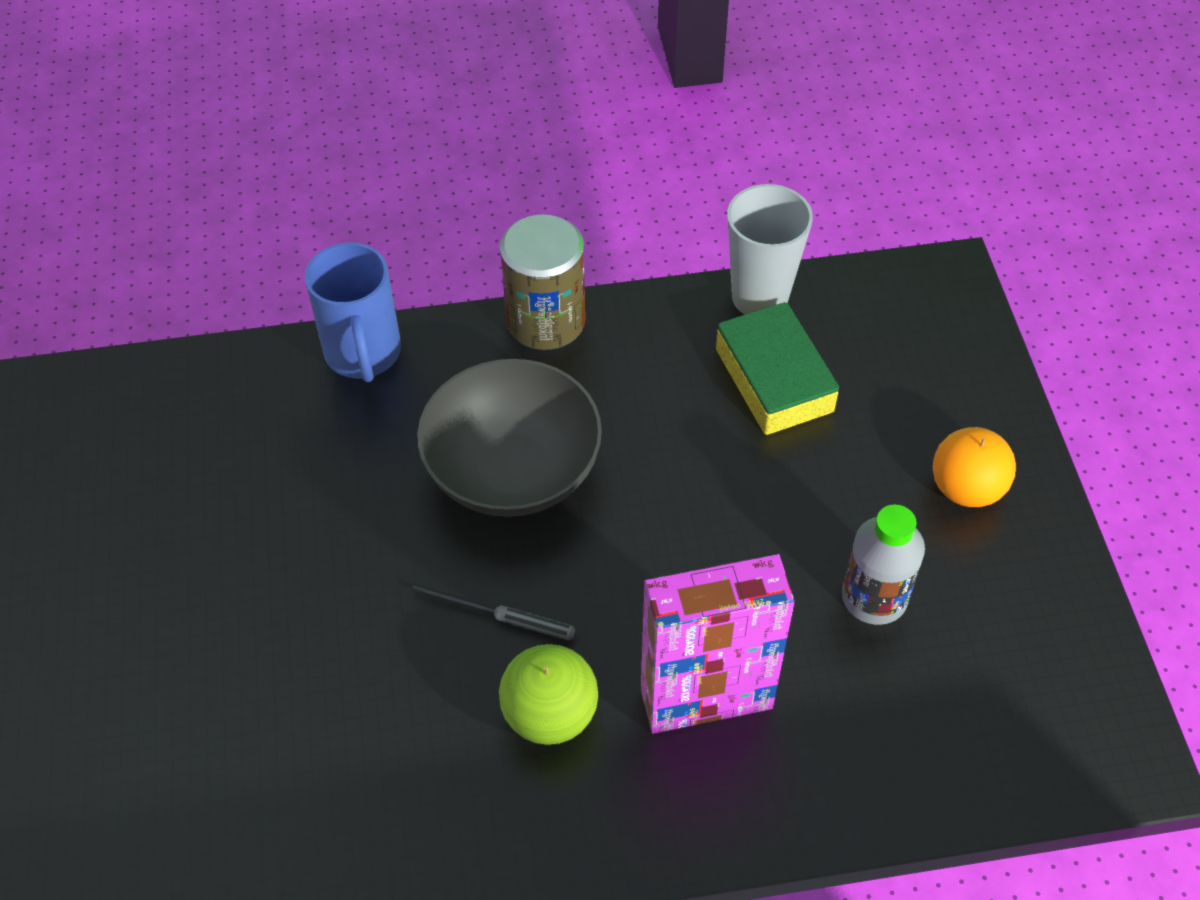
- camera range to the mug at [356, 324]: 1.31 metres
- front-most of the spot at [1071, 54], the bowl at [509, 437]: the bowl at [509, 437]
- farther item, the box at [714, 642] vs the sponge at [776, 368]: the sponge
- depth of the spot at [627, 52]: 2.63 metres
- the spot at [519, 555] distance from lens: 1.29 metres
- the spot at [1026, 126] depth estimate: 2.52 metres
